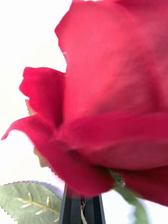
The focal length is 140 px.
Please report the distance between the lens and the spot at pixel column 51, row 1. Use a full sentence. Along the camera's viewing axis, the spot at pixel column 51, row 1 is 10.0 cm out.
